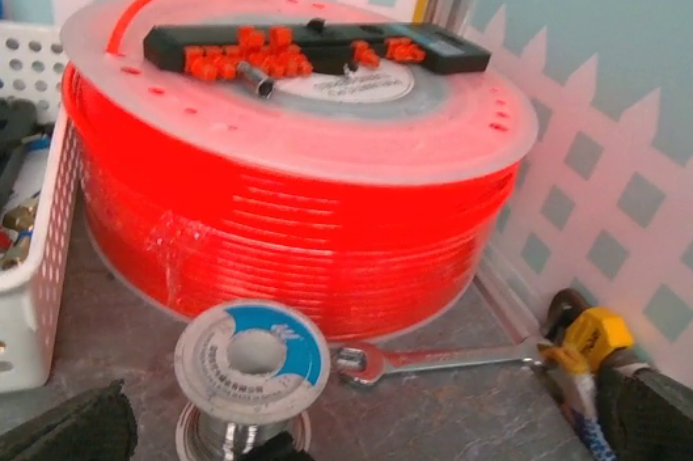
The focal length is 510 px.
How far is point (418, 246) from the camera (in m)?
0.279
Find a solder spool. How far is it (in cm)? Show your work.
Pixel: (252, 358)
Opposite edges: (251, 300), (253, 447)
Size in pixels = sqrt((253 - 251)^2 + (447 - 300)^2) = 147 px
Real size: about 6.3 cm
Depth = focal length * real size / size in pixels = 510 * 6.3 / 147 = 21.9 cm
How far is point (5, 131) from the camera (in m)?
0.351
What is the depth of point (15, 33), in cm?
36.8
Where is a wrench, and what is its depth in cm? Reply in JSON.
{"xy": [363, 364], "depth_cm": 29.1}
